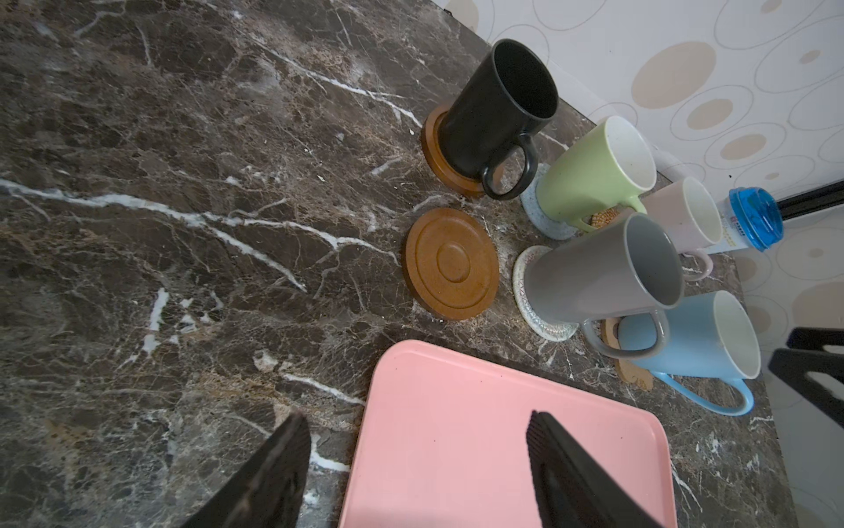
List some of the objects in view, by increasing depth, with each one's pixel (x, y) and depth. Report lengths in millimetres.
- gray mug: [631, 265]; 230 mm
- pink tray: [442, 442]; 249 mm
- light blue mug: [711, 335]; 289 mm
- green mug: [612, 164]; 291 mm
- brown wooden coaster: [450, 265]; 297 mm
- black mug: [511, 95]; 310 mm
- brown wooden coaster: [469, 187]; 332 mm
- light pink mug: [685, 209]; 336 mm
- white round coaster: [562, 332]; 338 mm
- brown wooden coaster: [628, 372]; 371 mm
- white round coaster: [558, 230]; 387 mm

